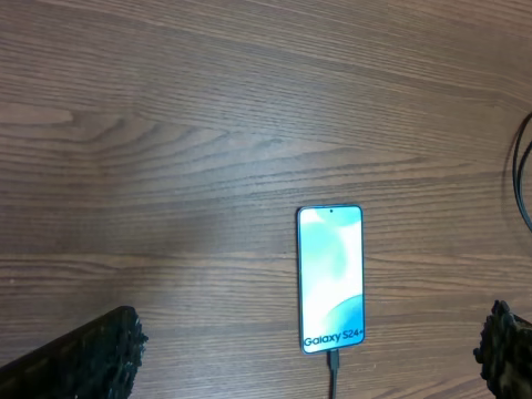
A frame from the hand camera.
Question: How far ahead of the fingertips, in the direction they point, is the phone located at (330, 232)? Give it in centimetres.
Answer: Close to 26.5 cm.

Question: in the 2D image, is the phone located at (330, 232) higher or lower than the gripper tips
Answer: In the 2D image, the phone located at (330, 232) appears higher than the gripper tips.

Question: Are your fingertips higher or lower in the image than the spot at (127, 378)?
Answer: In the image, the fingertips appear higher than the spot at (127, 378).

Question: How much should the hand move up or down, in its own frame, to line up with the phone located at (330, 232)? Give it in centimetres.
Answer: It's 13.1 cm down.

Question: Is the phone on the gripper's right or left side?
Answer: Right!

